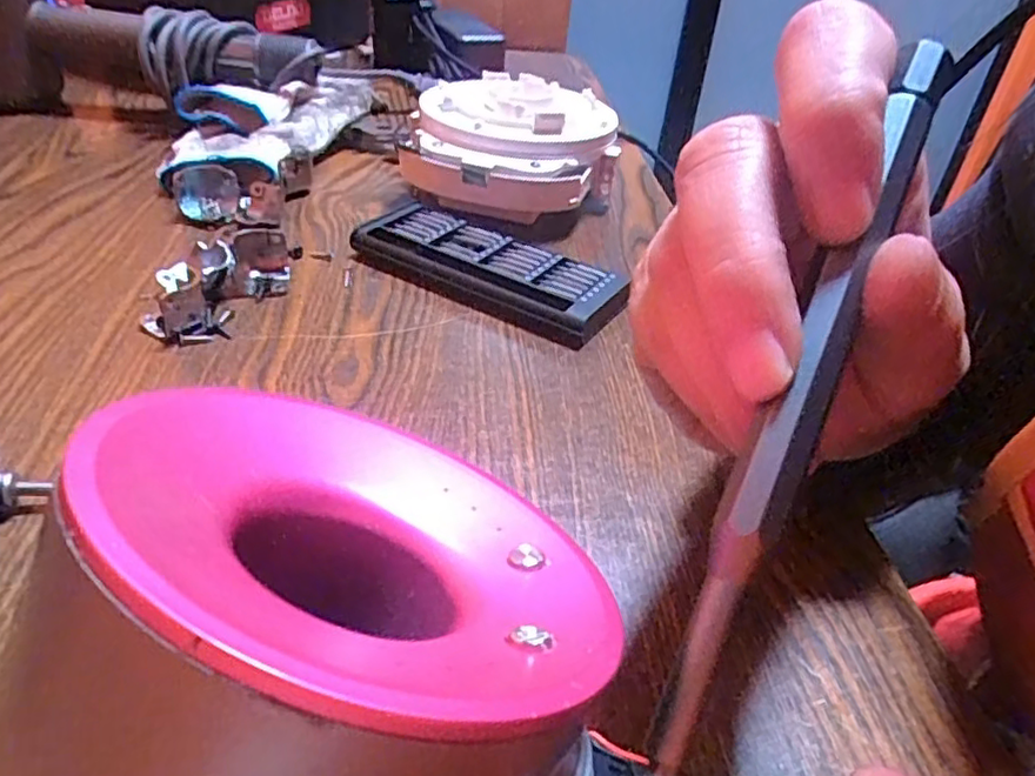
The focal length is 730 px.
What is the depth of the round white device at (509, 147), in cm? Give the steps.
Opposite edges: (397, 149), (620, 149)
Actual size ≈ 15.9 cm
Size in the image = 620 - 397 = 223 px
Depth = focal length · actual size / size in the image = 730 · 15.9 / 223 = 52.0 cm
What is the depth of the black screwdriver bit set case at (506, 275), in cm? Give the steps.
Opposite edges: (358, 226), (611, 320)
Actual size ≈ 15.8 cm
Size in the image = √((611 - 358)² + (320 - 226)²) = 270 px
Depth = focal length · actual size / size in the image = 730 · 15.8 / 270 = 42.7 cm
